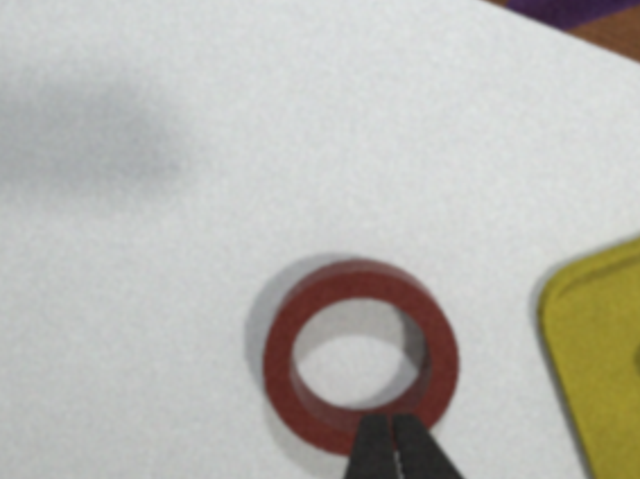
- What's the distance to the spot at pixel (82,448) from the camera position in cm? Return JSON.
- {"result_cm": 33.9}
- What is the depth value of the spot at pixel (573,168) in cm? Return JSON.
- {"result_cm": 28.9}
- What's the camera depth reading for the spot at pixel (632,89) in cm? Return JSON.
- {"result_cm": 27.8}
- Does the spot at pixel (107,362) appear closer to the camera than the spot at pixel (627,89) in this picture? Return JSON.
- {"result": false}
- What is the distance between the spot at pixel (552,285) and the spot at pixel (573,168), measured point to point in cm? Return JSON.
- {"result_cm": 6.6}
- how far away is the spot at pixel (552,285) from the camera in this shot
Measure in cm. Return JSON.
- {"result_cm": 29.7}
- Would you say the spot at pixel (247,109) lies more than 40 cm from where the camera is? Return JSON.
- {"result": false}
